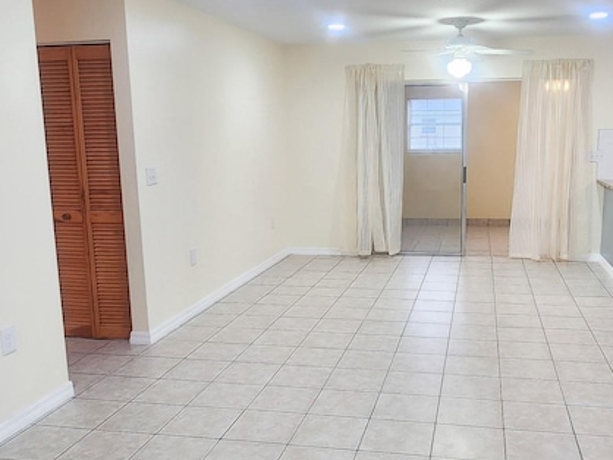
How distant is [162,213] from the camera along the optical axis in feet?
14.1

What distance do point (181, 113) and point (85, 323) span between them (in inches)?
65.0

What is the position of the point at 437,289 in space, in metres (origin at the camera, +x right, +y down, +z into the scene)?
(1.18, 0.54, 5.33)

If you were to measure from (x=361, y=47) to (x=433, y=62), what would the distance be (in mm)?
798

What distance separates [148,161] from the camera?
414cm

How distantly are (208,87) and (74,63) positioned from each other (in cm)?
116

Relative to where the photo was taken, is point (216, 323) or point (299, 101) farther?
point (299, 101)

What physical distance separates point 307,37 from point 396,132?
4.51 ft

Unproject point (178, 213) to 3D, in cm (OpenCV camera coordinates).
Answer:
(-93, -12, 452)

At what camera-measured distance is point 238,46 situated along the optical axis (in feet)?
18.1

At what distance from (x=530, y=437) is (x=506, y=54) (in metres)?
4.59

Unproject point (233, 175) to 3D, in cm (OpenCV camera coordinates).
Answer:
(-64, -49, 550)

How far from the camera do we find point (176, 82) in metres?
4.46

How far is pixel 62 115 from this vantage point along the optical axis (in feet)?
13.6

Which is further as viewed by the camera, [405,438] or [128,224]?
[128,224]

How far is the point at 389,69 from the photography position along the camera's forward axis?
645cm

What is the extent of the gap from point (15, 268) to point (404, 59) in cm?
467

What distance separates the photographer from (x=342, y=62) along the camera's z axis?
6637mm

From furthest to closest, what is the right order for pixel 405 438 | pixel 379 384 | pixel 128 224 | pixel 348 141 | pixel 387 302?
pixel 348 141 → pixel 387 302 → pixel 128 224 → pixel 379 384 → pixel 405 438

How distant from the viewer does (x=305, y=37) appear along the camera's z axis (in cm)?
608

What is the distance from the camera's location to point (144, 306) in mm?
4178

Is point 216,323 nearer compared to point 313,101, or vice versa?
point 216,323

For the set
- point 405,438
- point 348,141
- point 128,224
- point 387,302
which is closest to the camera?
point 405,438
